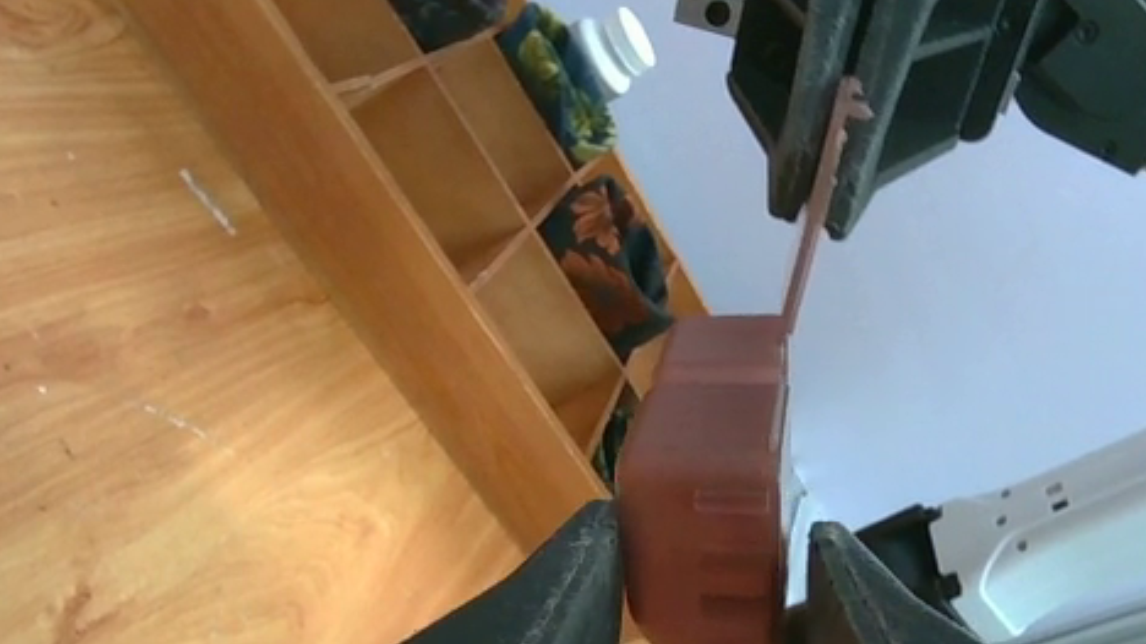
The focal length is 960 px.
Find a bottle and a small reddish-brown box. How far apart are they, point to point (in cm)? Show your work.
Bottle: pixel (618, 47), depth ~ 57.6 cm
Small reddish-brown box: pixel (699, 476), depth ~ 12.6 cm
Gap in the image plane ~ 23.6 cm
Depth gap = 57.6 - 12.6 = 45.0 cm
Distance = sqrt(gap in the image plane**2 + depth gap**2) = sqrt(23.6**2 + 45.0**2) = 50.8 cm
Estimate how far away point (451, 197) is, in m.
0.432
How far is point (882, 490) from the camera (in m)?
0.845
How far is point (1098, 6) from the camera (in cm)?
25.9
